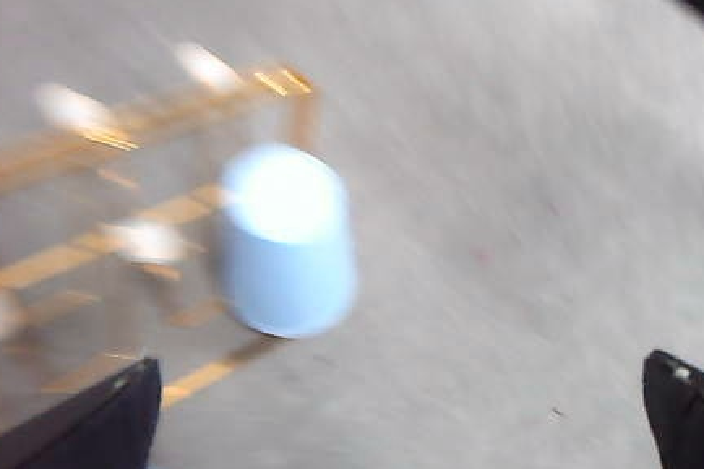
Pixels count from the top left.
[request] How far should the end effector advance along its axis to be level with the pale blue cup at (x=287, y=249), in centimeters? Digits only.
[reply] 25.0
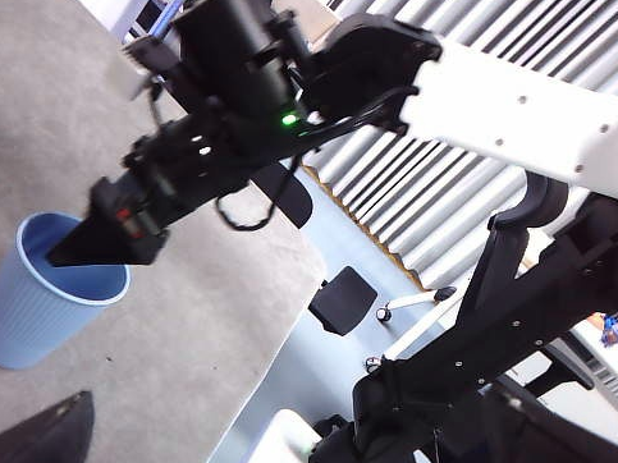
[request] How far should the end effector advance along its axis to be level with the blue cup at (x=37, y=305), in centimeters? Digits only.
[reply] 24.7
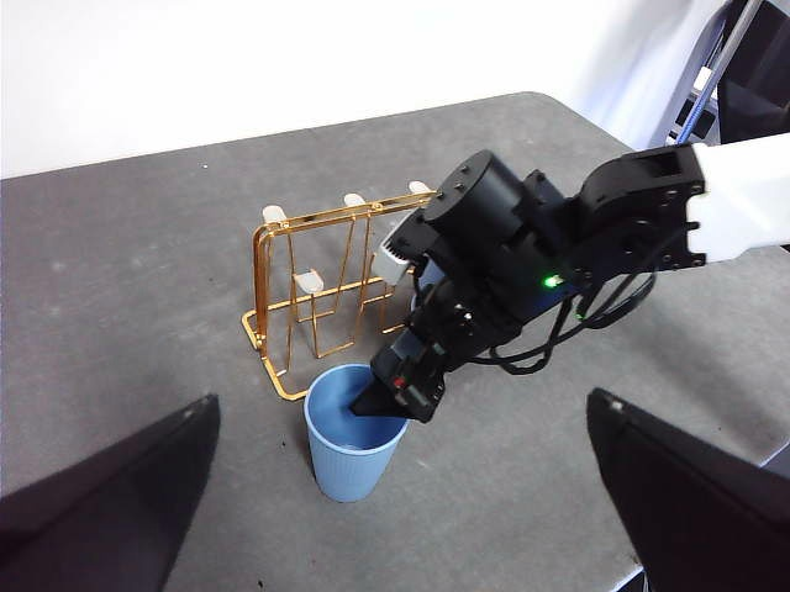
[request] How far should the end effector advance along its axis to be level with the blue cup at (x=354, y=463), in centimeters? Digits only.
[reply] 24.0
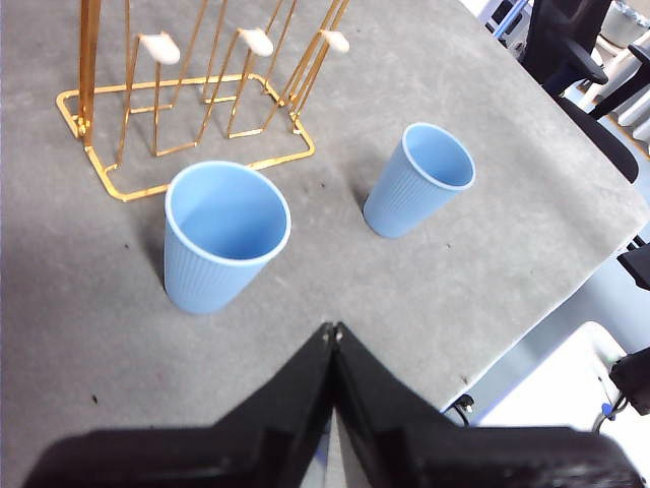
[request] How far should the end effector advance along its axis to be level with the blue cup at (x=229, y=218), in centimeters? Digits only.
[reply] 22.8
